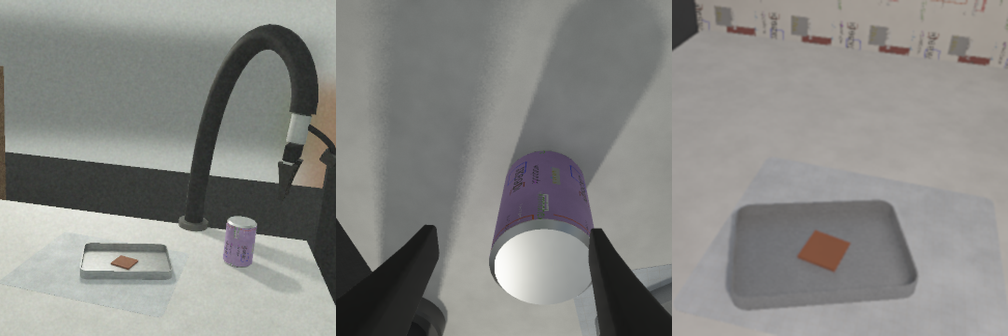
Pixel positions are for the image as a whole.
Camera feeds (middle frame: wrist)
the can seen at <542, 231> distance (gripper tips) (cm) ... 9.4
